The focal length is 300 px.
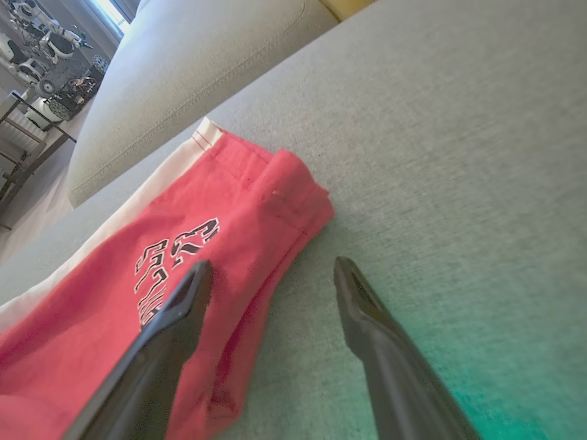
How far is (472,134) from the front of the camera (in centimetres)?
13.1

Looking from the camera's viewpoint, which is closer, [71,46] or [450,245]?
[450,245]

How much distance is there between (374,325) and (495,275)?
0.158 ft

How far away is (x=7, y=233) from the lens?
1.75 meters

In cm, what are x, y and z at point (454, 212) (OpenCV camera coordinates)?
(5.8, -0.2, 11.4)

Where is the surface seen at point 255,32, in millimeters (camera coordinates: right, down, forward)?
(-55, -270, 449)

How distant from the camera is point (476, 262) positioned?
102 millimetres

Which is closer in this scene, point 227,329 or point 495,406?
point 495,406

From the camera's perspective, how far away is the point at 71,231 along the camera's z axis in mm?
295

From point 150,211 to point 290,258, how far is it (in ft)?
0.36

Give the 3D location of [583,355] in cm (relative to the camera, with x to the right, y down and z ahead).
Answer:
(7.6, 3.5, 7.8)

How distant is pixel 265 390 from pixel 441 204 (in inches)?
3.78

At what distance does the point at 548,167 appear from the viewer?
11.0 centimetres

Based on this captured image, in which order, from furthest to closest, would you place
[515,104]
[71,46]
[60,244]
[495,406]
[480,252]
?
1. [71,46]
2. [60,244]
3. [515,104]
4. [480,252]
5. [495,406]

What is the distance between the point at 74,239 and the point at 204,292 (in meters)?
0.26

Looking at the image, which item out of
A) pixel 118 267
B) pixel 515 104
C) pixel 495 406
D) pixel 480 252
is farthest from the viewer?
pixel 118 267

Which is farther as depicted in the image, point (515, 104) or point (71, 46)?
point (71, 46)

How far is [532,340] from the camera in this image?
8.4cm

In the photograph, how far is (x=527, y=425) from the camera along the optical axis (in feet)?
0.24

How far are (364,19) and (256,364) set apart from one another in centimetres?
25.8

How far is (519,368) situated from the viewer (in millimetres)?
82

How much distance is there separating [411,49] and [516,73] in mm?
64

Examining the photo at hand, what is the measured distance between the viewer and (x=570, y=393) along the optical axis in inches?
2.96
